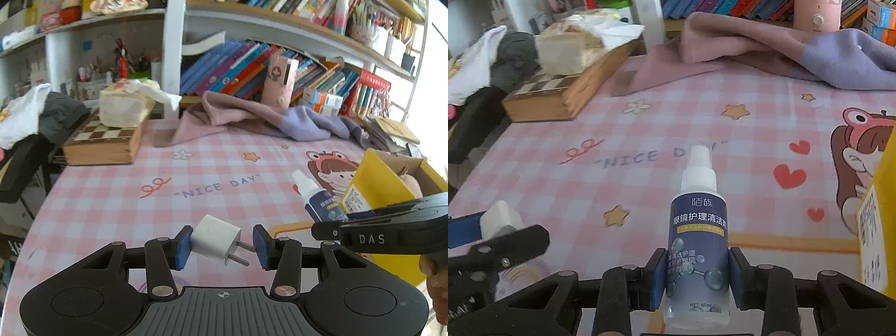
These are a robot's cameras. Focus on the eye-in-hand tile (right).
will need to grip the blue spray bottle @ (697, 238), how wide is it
About 2.8 centimetres across.
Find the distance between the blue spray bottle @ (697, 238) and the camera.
About 13.0 centimetres from the camera.
